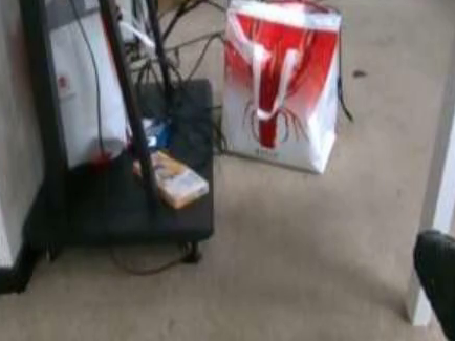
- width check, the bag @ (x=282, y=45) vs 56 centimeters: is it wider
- No.
